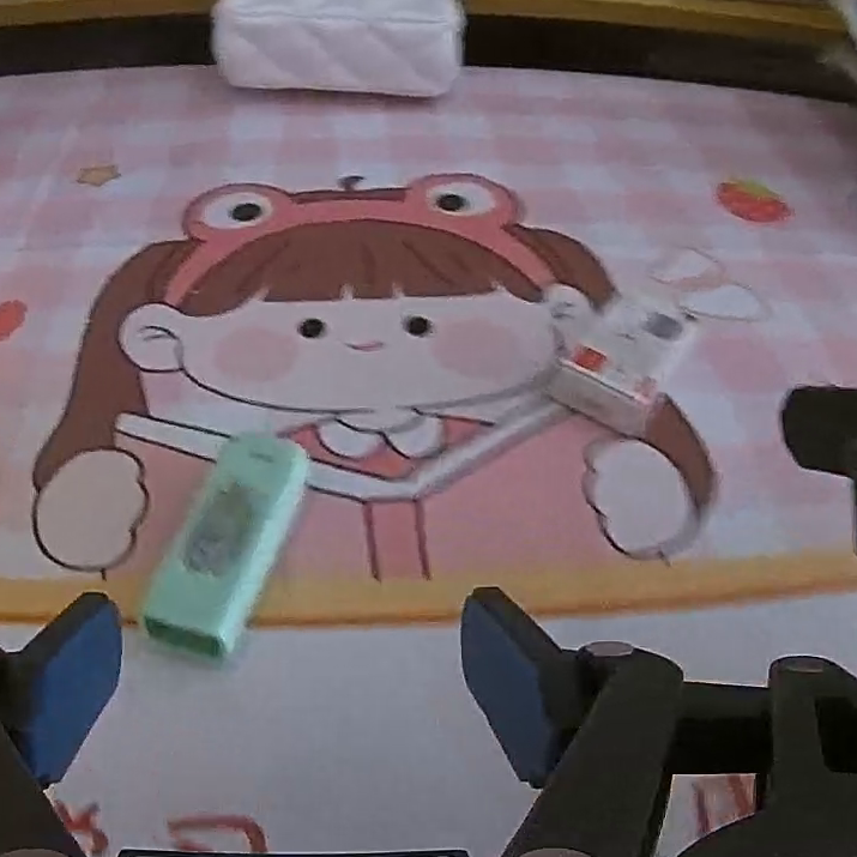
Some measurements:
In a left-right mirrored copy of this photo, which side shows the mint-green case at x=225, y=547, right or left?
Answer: Right
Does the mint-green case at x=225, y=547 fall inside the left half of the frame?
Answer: Yes
